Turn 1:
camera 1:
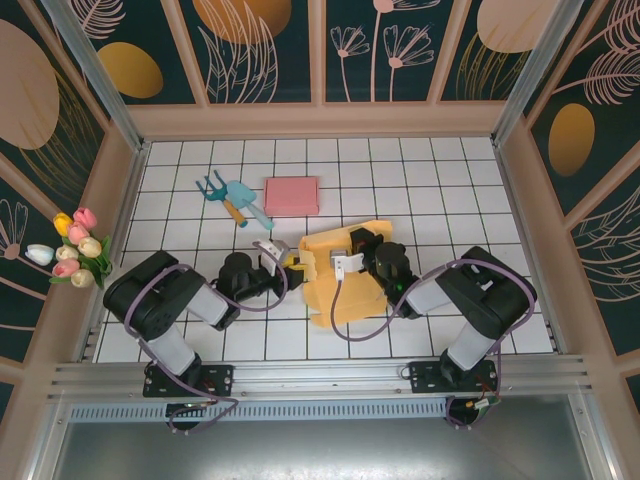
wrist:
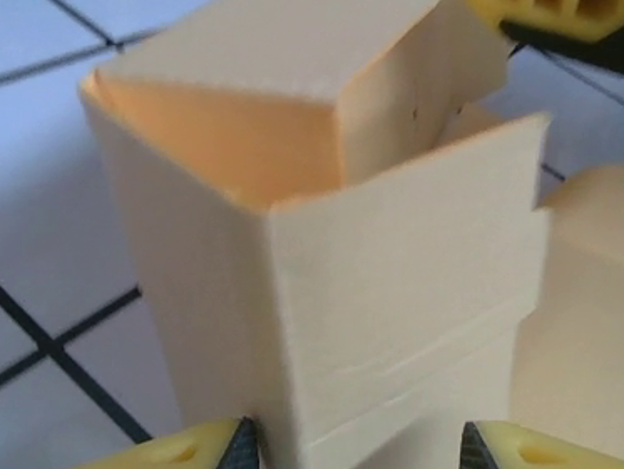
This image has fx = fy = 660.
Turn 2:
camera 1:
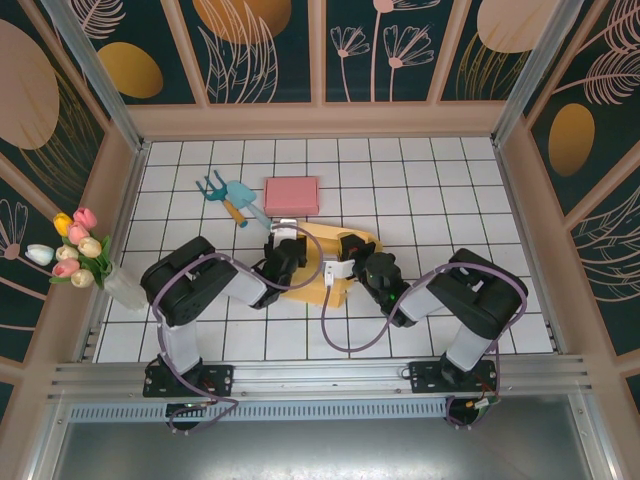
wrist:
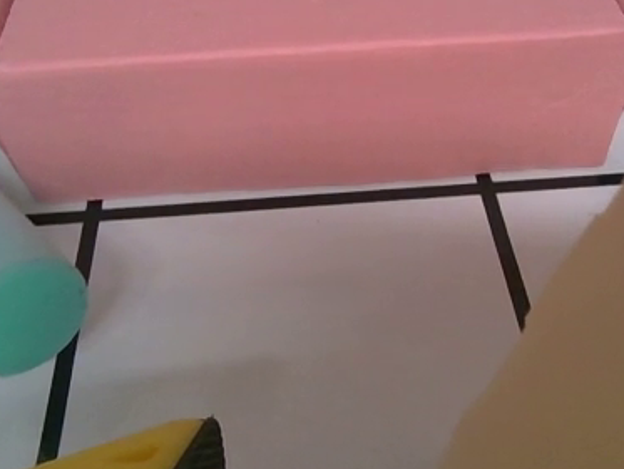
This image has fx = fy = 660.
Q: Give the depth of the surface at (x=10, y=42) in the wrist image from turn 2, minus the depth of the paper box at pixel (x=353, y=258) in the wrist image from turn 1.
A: 2.7 inches.
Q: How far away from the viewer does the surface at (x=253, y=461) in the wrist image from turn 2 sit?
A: 5.1 inches.
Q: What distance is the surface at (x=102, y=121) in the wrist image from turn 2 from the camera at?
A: 5.9 inches.
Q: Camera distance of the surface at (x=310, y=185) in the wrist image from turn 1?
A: 3.5 inches.
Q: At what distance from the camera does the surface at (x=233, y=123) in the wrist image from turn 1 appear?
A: 3.4 inches.
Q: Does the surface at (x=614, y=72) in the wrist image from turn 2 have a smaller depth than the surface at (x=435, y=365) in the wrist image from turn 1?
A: No.
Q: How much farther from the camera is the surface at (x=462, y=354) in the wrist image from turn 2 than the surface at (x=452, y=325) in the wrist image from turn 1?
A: 1.9 inches.
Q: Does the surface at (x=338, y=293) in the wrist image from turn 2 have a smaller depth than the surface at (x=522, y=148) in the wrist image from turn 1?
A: No.
